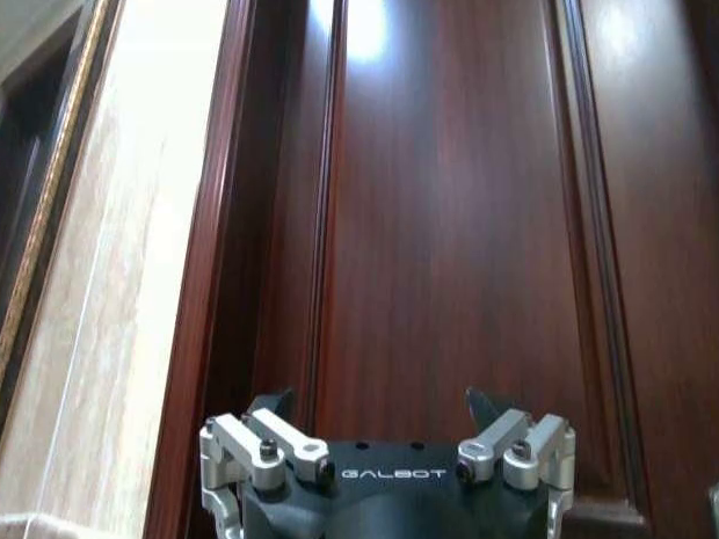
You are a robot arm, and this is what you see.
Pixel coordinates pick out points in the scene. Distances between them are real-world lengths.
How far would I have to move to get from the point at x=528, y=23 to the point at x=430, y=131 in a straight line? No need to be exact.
~18 cm.

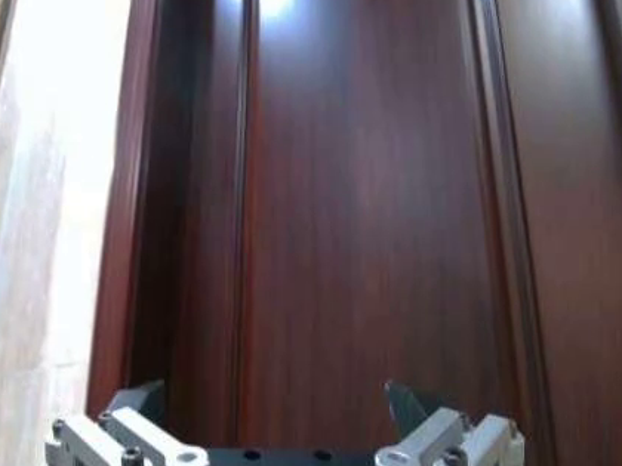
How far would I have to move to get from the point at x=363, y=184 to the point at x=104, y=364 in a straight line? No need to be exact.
~45 cm.

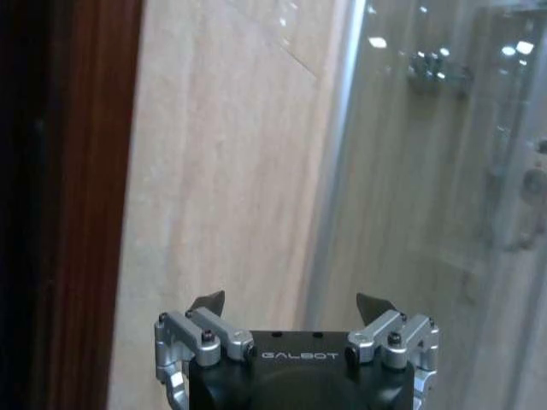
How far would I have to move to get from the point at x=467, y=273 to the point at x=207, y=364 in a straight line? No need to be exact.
~61 cm.

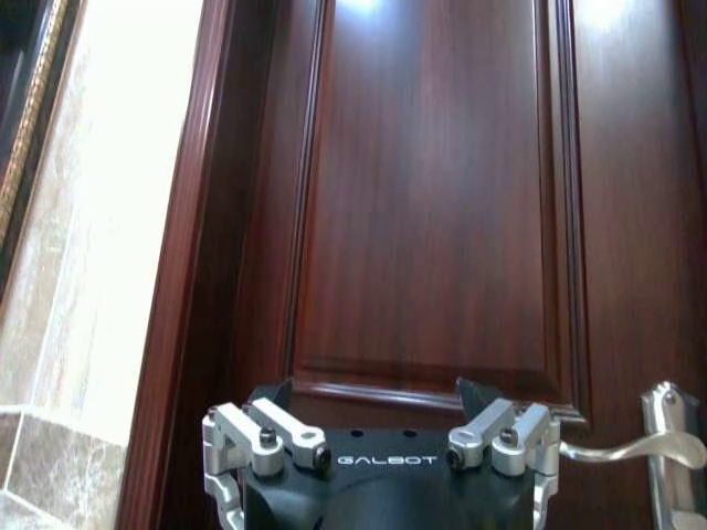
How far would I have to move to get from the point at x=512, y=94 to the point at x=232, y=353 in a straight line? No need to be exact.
~55 cm.

